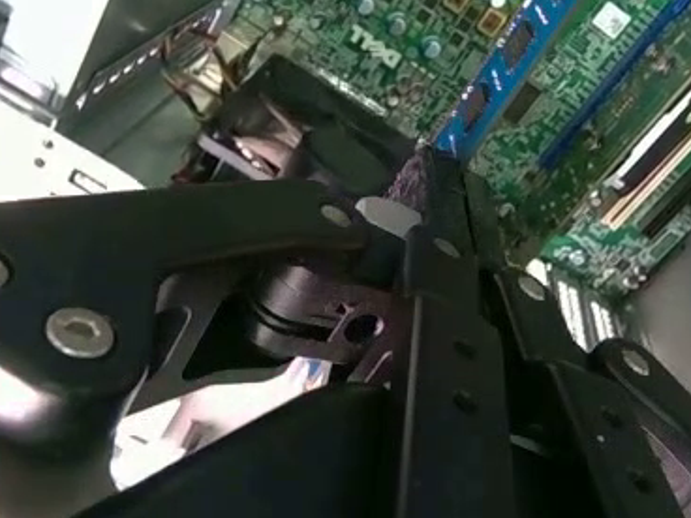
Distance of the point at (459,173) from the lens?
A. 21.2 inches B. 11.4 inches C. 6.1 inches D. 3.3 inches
C.
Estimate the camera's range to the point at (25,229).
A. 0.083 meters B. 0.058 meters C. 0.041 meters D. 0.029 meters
A.
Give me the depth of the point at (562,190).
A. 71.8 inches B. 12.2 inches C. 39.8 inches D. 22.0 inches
B.
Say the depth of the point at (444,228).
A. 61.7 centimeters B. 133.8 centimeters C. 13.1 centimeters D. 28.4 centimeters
C.
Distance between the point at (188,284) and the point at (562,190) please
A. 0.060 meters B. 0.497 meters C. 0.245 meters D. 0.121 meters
C.
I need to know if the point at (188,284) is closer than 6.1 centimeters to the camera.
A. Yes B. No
B.
